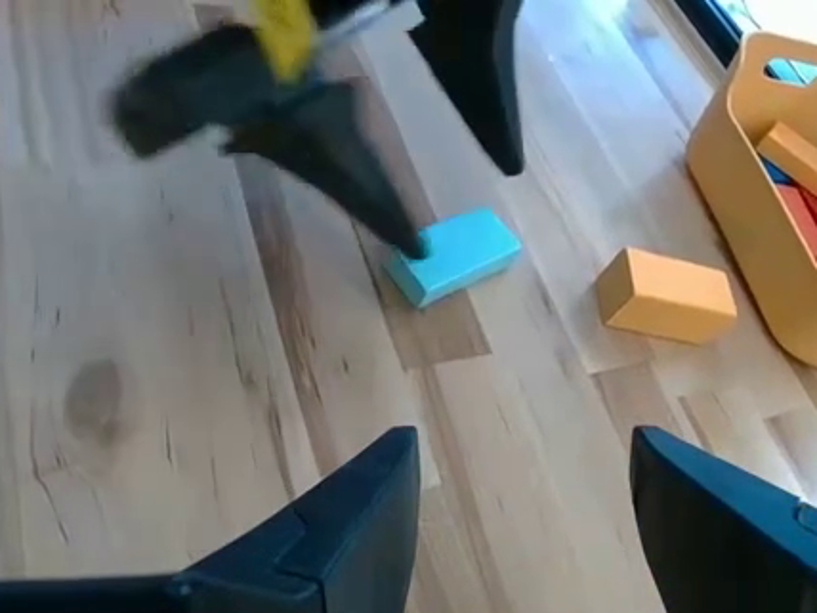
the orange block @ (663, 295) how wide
3.8 centimetres
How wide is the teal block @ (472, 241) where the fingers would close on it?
3.1 centimetres
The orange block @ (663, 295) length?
6.8 centimetres
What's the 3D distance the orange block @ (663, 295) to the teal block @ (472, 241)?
9.3 centimetres
